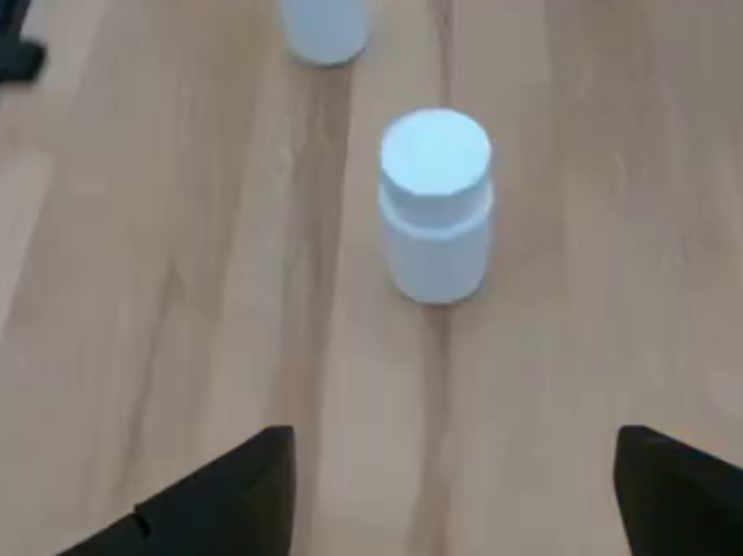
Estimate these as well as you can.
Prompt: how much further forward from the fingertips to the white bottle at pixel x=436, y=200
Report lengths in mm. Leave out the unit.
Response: 127

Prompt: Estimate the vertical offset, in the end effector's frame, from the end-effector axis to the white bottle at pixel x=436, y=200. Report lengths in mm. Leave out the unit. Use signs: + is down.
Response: -18

